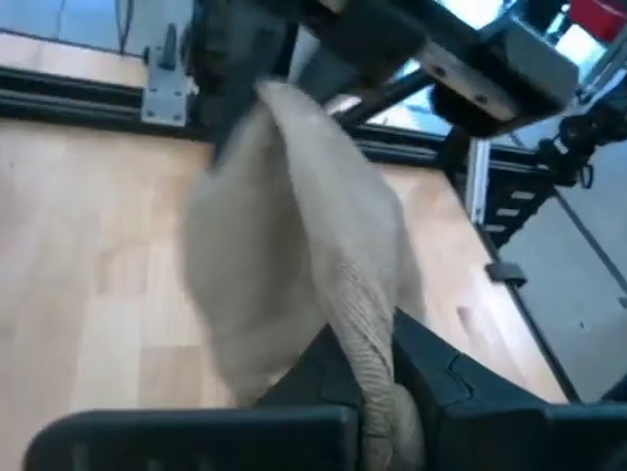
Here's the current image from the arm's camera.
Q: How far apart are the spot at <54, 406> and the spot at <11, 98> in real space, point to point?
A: 14.3 inches
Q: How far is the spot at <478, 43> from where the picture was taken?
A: 5.6 inches
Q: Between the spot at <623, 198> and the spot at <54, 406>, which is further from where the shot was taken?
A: the spot at <623, 198>
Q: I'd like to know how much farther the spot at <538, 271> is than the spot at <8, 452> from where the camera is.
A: 67.6 inches
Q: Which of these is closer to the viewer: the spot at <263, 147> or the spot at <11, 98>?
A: the spot at <263, 147>
